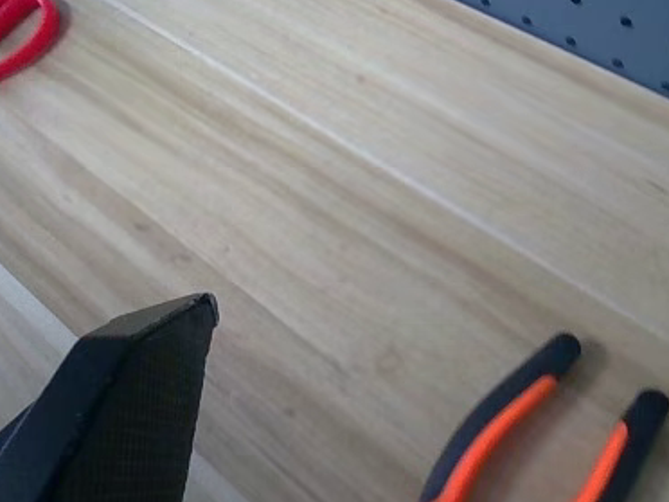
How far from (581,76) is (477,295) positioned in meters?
0.12

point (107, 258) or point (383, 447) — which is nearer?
point (383, 447)

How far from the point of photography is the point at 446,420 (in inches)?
9.67

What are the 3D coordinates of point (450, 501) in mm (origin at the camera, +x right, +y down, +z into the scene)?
(36, 78, 218)

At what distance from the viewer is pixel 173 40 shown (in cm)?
36.3

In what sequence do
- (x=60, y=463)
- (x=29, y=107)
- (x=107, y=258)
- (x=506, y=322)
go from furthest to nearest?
(x=29, y=107), (x=107, y=258), (x=506, y=322), (x=60, y=463)

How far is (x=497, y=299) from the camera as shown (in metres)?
0.26

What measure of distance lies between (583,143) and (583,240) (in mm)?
47

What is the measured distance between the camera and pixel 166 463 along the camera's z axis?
8.5cm

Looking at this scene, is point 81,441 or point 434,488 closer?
point 81,441

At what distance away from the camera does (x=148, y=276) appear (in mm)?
298

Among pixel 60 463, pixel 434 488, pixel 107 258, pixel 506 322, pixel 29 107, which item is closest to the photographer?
pixel 60 463

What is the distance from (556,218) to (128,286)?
0.17 m

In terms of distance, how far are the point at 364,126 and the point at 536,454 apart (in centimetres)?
15.8

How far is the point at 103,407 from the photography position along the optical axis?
0.07 metres

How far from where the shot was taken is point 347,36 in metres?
0.34

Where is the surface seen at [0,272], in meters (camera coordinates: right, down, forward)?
(-0.142, 0.009, 0.315)

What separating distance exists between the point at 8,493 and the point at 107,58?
0.34 metres

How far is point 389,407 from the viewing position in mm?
252

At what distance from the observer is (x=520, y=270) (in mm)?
267

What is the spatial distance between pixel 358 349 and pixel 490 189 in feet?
0.28

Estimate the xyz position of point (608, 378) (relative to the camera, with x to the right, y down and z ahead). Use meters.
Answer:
(0.096, 0.045, 0.240)

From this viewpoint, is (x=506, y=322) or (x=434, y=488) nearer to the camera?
(x=434, y=488)
